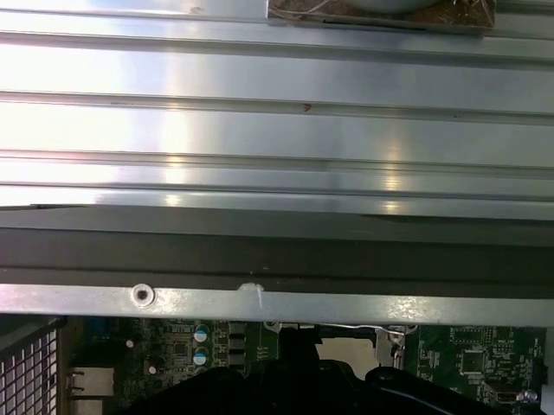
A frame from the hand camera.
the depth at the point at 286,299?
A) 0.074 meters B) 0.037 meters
A
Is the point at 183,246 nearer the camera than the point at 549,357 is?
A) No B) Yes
B
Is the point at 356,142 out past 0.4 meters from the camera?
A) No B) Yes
A
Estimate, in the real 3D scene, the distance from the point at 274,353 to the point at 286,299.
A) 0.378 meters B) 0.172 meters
B
